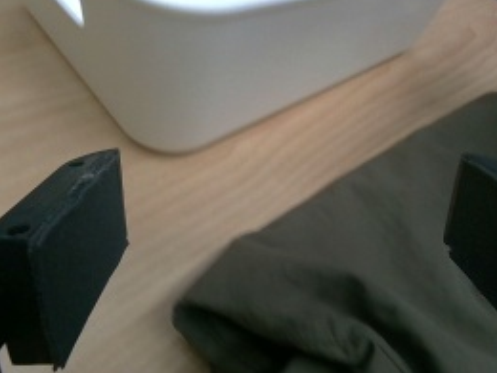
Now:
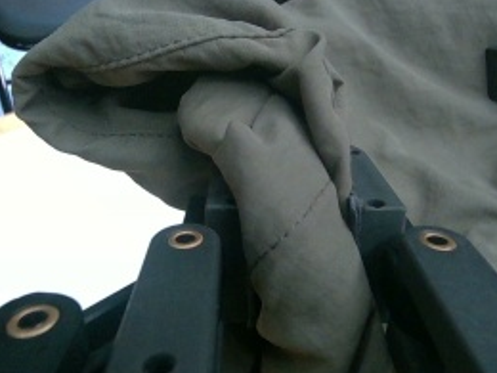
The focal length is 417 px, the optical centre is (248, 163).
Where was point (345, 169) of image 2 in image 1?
moved
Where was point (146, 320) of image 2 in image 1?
on the gripper
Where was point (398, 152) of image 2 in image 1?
out of view
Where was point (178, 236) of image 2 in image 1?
on the gripper
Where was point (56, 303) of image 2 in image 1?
on the gripper
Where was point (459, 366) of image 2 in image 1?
on the gripper
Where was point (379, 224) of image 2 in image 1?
on the gripper
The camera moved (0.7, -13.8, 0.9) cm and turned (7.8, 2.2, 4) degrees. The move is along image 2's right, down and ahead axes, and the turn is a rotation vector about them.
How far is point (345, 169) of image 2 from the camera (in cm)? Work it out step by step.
In image 1: it moved, so can't triangulate
Depth by eye: about 8.5 cm
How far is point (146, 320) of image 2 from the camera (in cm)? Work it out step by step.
In image 1: it moves with the camera, so can't triangulate
Depth by eye: about 5.6 cm
